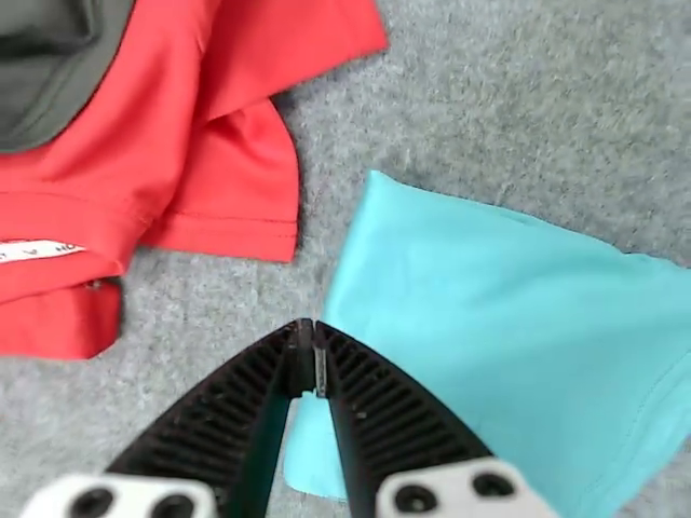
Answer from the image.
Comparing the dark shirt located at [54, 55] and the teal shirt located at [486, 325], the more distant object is the teal shirt.
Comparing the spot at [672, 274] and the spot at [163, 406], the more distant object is the spot at [163, 406].
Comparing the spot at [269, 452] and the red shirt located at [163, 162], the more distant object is the red shirt located at [163, 162].
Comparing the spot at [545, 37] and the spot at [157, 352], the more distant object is the spot at [157, 352].
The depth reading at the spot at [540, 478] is 9 inches.
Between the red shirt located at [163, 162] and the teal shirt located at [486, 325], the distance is 6 inches.
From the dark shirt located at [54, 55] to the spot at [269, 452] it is 6 inches.
